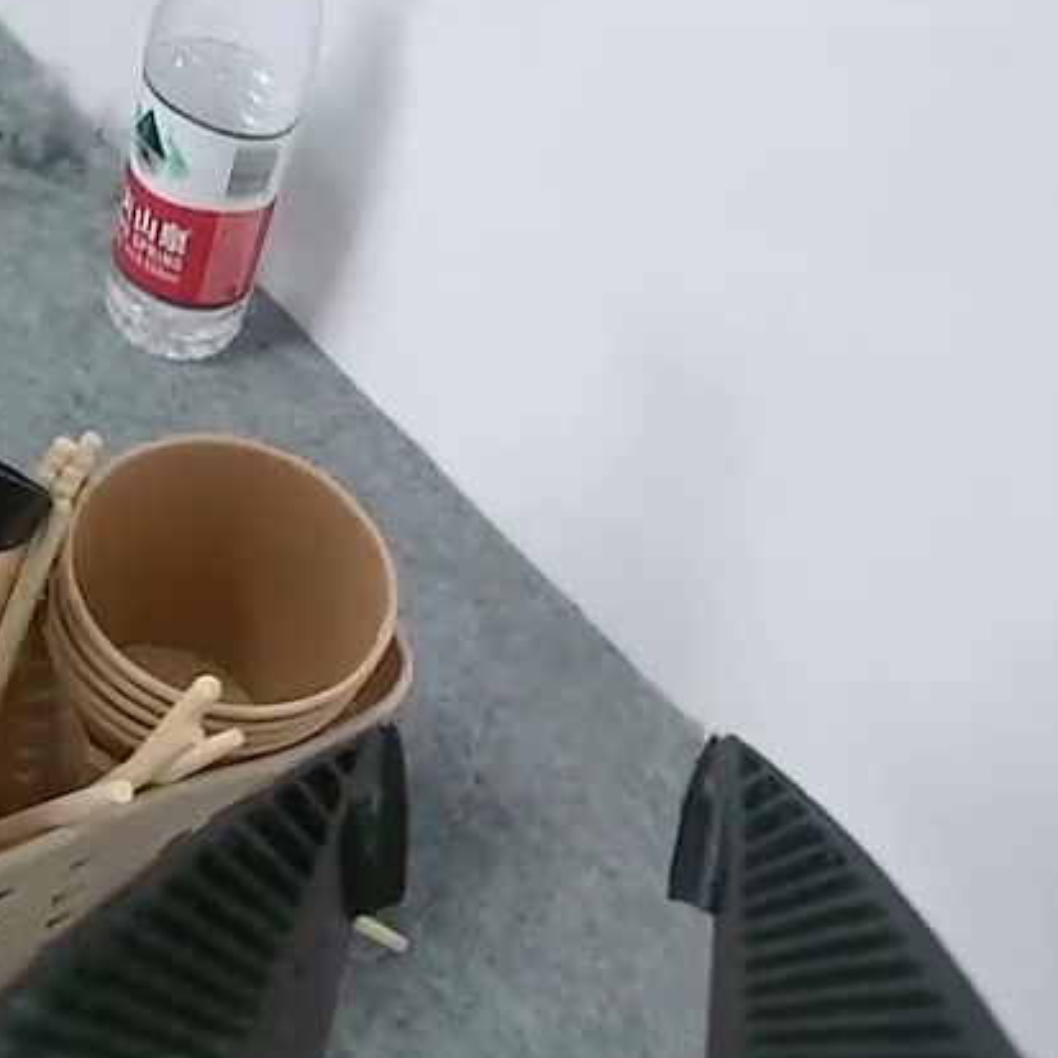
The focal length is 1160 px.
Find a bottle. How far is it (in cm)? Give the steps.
Pixel: (203, 165)
Opposite edges: (134, 123), (287, 163)
Span in the image = √((287 − 134)² + (163 − 123)²) = 158 px
True span ≈ 6.0 cm
Depth = focal length × true span / span in the image = 1160 × 6.0 / 158 = 44.1 cm
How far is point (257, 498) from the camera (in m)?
0.295
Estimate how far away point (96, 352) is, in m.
0.521
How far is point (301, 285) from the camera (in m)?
0.576
